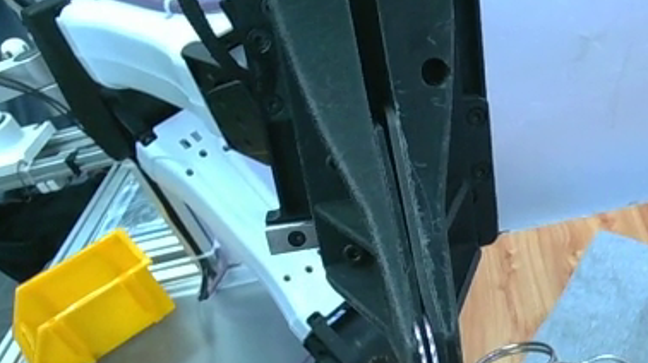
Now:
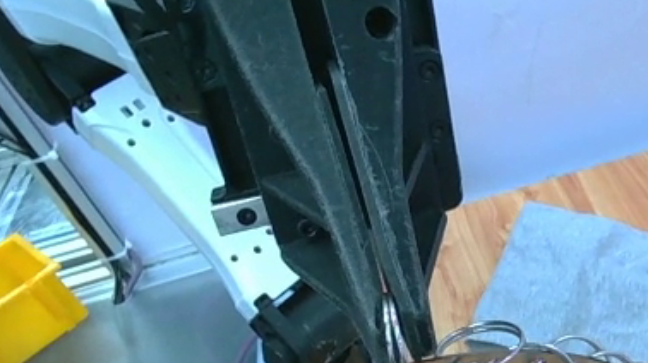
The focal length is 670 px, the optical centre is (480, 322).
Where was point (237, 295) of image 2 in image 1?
[290, 313]
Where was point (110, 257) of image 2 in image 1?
[199, 255]
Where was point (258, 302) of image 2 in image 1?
[310, 319]
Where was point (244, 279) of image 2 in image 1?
[295, 298]
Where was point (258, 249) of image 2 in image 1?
[309, 268]
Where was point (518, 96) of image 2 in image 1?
[602, 120]
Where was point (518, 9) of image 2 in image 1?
[606, 32]
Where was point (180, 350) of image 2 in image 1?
[250, 350]
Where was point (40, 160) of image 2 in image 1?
[141, 163]
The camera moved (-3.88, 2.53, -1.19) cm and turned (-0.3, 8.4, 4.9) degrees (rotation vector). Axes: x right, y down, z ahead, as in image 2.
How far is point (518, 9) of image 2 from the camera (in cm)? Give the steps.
In image 1: (606, 32)
Lens distortion: small
With the camera's turn undone = (606, 32) rotated by (0.3, -8.4, -4.9) degrees = (482, 26)
Shift in x = 482 - 518 = -36 px
Pixels from centre = 482 - 480 = 2 px
Depth = (focal length * move right - pixels from centre * move ahead) / shift = (670 * (-3.88) - 2 * (-1.19)) / (-36) = (-2599.6 - (-2.38)) / (-36) = -2597.22 / (-36) = 72.1 cm
